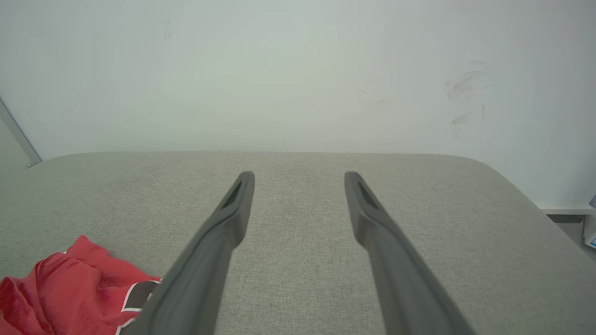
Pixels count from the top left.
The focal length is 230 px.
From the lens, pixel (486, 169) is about 42.8 centimeters away.
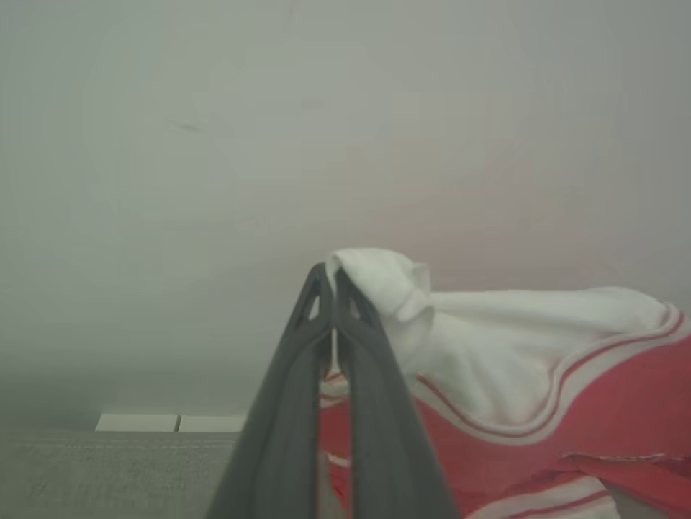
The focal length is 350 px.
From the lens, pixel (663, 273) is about 31.5 centimeters away.
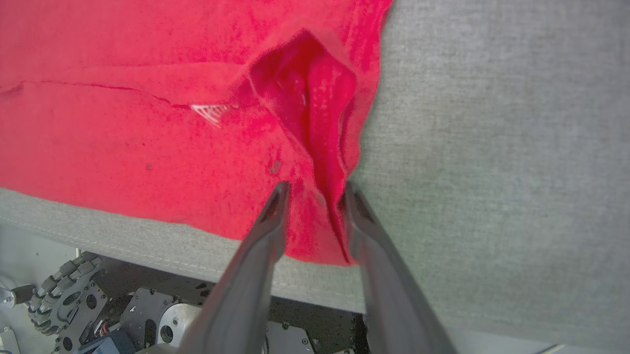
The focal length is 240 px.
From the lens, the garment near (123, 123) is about 14.3 centimeters away.
